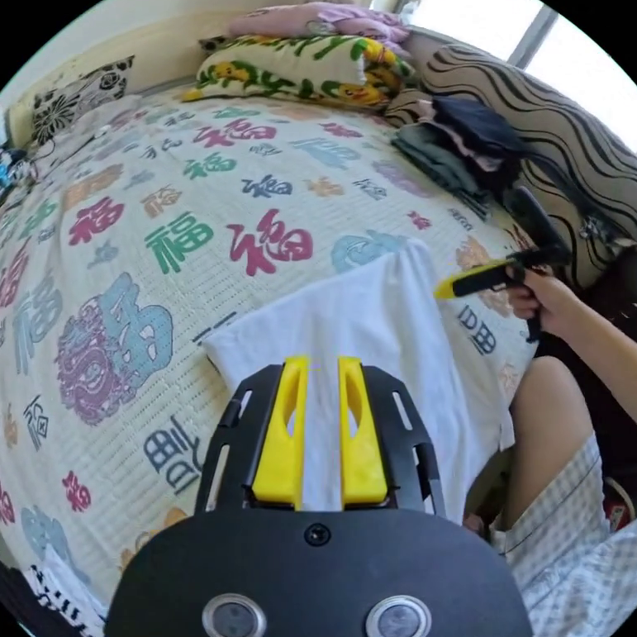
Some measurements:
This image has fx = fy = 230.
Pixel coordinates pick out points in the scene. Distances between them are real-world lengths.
The segment joining the spot at (183, 280) and the spot at (449, 353) has a length of 0.383 meters.
Measured from the camera, the spot at (313, 487) is 0.199 meters away.
For the spot at (163, 507) versus the spot at (377, 224), the deeper object is the spot at (377, 224).
The spot at (454, 228) appears at a camera distance of 0.457 meters.
The distance between the lens and the spot at (183, 280) is 0.280 meters.
The spot at (313, 487) and the spot at (454, 228) are 0.559 meters apart.
